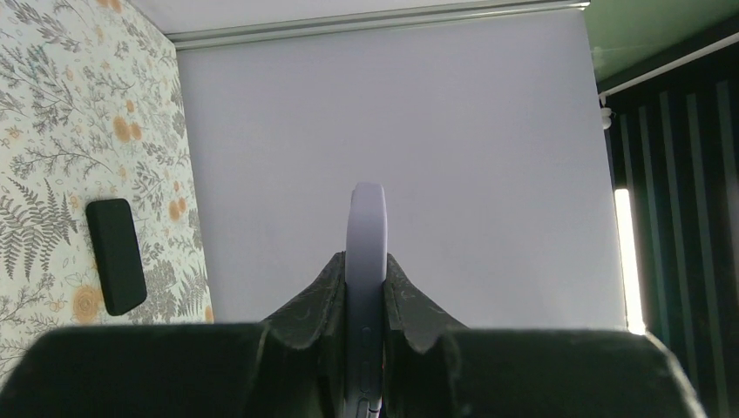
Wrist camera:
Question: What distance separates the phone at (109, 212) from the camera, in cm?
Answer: 48.5 cm

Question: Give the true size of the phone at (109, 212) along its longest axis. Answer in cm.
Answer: 14.9 cm

